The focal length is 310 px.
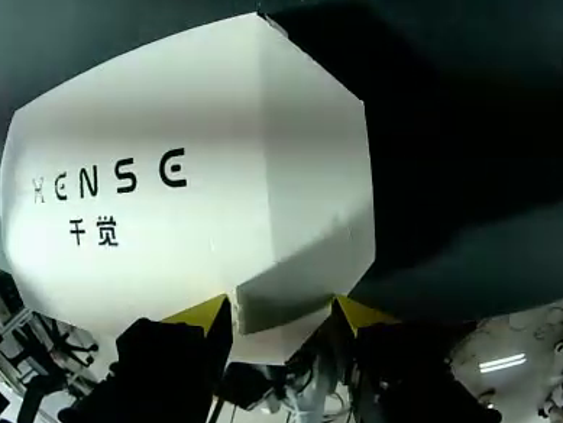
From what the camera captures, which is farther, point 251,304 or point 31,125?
point 31,125

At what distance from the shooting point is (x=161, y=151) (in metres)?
0.121

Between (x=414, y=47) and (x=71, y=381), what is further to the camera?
(x=71, y=381)

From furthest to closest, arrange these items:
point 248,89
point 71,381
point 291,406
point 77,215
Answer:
point 71,381, point 291,406, point 77,215, point 248,89

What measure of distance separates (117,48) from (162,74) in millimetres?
79

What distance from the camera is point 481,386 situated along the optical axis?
131.1 centimetres

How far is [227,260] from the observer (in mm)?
122

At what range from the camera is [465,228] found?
6.25 inches

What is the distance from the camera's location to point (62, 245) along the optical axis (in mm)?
144

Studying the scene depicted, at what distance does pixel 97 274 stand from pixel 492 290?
249mm

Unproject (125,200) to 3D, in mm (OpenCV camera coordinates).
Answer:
(-72, -4, 128)

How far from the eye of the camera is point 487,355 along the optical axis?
3.898 ft

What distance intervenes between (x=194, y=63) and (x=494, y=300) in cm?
23.9

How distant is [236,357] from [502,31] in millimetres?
211

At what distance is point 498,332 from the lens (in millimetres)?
1109

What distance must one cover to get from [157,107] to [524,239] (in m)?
0.226

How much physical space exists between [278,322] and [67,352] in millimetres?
2814

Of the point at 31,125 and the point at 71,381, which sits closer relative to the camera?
the point at 31,125

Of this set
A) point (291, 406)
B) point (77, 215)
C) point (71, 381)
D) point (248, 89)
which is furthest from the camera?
point (71, 381)

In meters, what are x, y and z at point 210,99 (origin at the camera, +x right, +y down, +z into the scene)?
(-0.028, -0.044, 0.113)

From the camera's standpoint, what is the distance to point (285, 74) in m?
0.109

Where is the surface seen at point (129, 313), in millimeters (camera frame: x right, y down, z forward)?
(-74, 52, 132)

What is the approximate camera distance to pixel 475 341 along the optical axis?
3.774 ft
